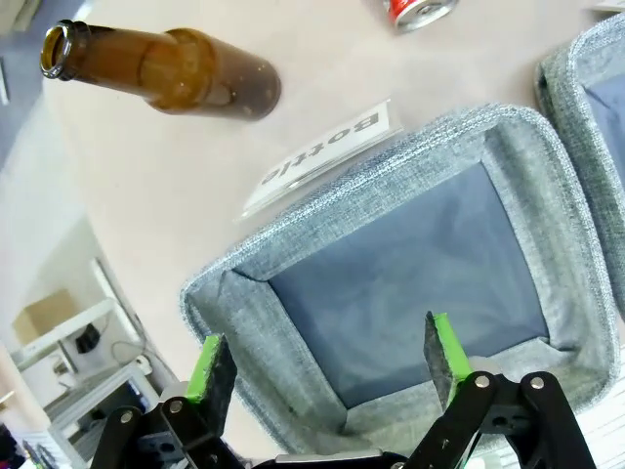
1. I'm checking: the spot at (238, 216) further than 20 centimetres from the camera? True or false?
true
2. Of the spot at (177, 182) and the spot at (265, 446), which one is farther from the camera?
the spot at (265, 446)
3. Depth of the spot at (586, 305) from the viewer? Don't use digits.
nineteen centimetres
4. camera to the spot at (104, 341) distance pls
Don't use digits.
one hundred sixty-four centimetres
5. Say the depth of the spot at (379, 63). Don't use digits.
twenty-four centimetres
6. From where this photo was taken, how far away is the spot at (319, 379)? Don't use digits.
thirty-two centimetres
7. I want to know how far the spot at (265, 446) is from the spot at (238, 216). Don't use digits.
twenty-nine centimetres
